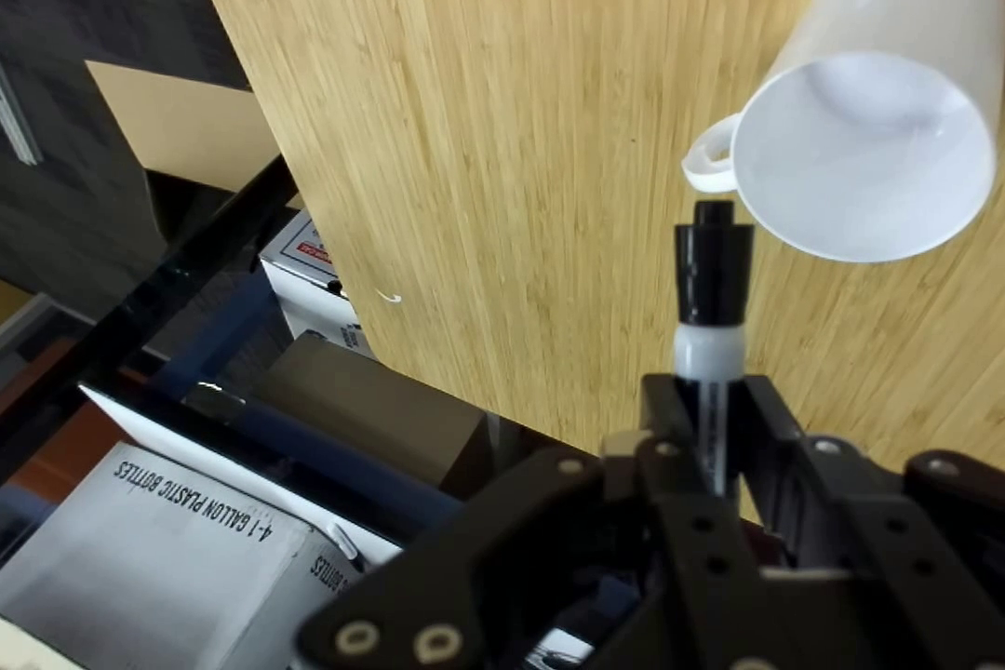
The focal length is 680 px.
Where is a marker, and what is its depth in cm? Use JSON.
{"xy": [714, 243], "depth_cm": 15.0}
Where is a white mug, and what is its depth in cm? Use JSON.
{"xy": [809, 152], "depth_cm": 21.8}
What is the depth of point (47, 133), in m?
2.095
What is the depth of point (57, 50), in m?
1.733
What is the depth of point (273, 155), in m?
1.171
